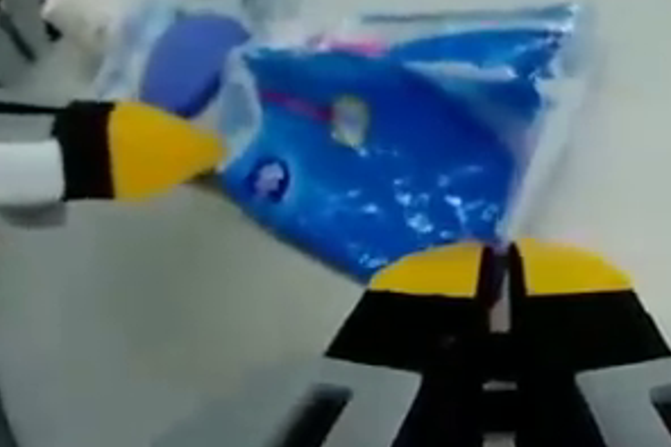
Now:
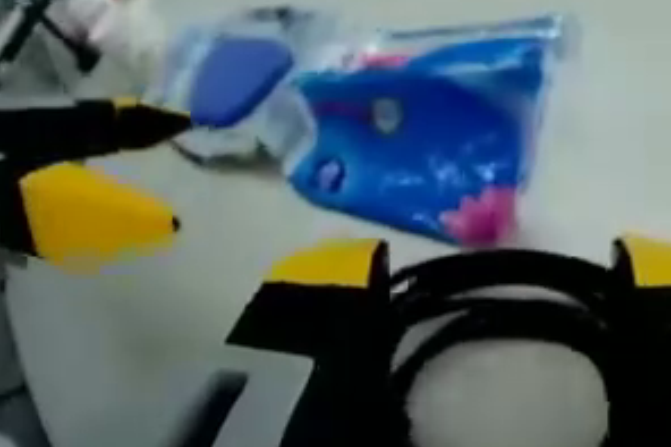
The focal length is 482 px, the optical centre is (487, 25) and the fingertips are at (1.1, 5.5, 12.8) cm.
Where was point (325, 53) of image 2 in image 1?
[286, 31]
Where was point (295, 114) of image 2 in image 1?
[240, 97]
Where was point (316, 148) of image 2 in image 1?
[258, 143]
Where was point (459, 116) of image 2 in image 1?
[436, 126]
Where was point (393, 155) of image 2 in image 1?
[351, 165]
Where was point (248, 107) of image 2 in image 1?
[205, 96]
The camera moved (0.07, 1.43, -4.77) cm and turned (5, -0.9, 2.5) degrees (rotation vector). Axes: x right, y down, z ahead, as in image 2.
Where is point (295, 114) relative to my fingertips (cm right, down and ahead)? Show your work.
Same point in image 1: (240, 97)
Lens distortion: noticeable, but triangulation still works here
With the camera's turn undone = (240, 97) rotated by (-5, 0.9, -2.5) degrees = (249, 151)
Disparity in x = 249 - 295 = -46 px
Pixels from centre = 249 - 487 = -238 px
Depth = (focal length × move right - pixels from centre × move ahead) / disparity = (482 × 0.07 - (-238) × (-4.77)) / (-46) = (33.74 - 1135.26) / (-46) = -1101.52 / (-46) = 23.9 cm
Right of the camera ≈ -10.2 cm
Down from the camera ≈ 4.8 cm
Offset = (right, down, depth) - fingertips = (-10.2, 4.8, 23.9) - (1.1, 5.5, 12.8) = (-11.3, -0.7, 11.1) cm
Is that point where the fingertips would close? no
